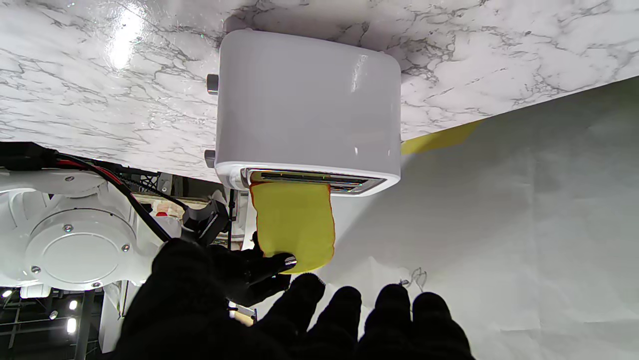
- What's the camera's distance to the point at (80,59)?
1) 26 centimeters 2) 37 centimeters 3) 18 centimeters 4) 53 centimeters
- 2) 37 centimeters
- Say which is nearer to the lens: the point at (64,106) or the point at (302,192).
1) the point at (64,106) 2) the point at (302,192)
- 2) the point at (302,192)
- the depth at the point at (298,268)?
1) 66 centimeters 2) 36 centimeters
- 2) 36 centimeters
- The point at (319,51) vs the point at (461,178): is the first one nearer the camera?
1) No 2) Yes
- 2) Yes
